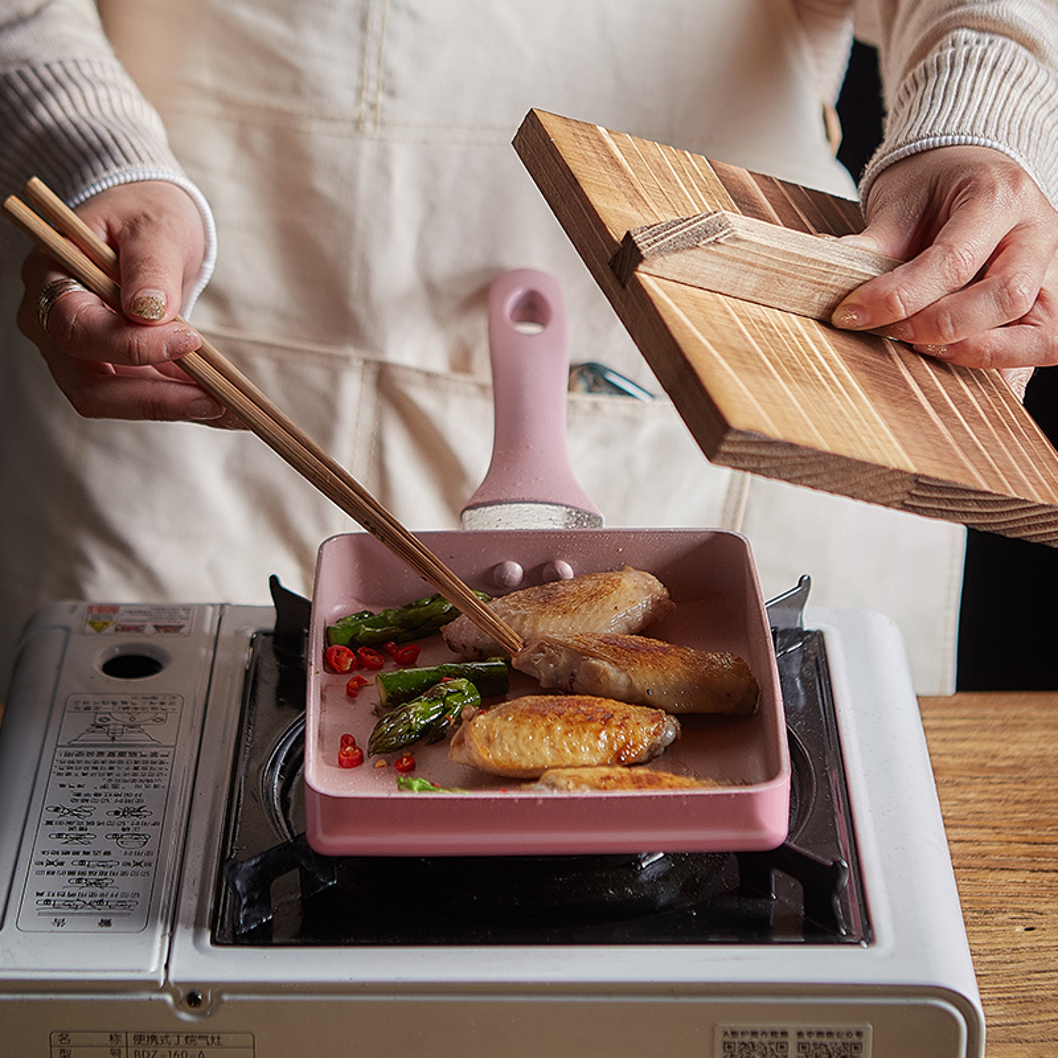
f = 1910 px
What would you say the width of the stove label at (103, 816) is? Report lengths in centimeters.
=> Roughly 4.5 centimetres.
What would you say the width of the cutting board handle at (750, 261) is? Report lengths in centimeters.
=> Roughly 2.8 centimetres.
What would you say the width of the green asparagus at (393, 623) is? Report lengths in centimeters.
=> Roughly 1.3 centimetres.
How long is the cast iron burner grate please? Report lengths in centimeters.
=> It comes to about 22.1 centimetres.
